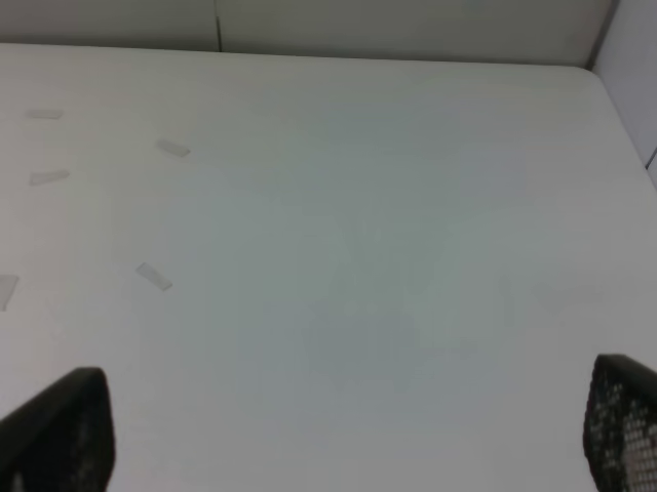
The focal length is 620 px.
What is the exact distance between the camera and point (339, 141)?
1.945ft

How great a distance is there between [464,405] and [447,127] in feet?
0.990

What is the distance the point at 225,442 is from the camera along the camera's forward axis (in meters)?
0.390

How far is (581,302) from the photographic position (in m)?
0.484

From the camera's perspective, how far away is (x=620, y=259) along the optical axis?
0.516m

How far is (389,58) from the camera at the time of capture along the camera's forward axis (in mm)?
700

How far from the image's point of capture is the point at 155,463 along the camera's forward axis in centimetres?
37.8

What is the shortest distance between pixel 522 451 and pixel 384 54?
0.459m

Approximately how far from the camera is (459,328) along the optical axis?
45.9 centimetres

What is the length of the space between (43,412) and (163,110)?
0.549 metres

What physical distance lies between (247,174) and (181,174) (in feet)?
0.189

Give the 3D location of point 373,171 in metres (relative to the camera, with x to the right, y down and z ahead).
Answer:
(0.039, -0.068, 0.568)

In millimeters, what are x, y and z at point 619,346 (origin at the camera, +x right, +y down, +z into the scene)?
(210, 73, 458)

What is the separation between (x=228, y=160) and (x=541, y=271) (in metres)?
0.285

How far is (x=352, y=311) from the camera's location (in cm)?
46.3

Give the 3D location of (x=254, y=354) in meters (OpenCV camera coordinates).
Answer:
(-0.053, 0.074, 0.432)

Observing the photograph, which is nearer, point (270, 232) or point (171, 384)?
point (171, 384)

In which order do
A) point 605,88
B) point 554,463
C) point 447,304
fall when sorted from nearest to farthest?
point 554,463 → point 447,304 → point 605,88

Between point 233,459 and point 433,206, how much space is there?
0.274m

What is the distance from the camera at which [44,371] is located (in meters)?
0.414

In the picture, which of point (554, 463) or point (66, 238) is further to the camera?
point (66, 238)

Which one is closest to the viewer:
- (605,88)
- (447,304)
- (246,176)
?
(447,304)
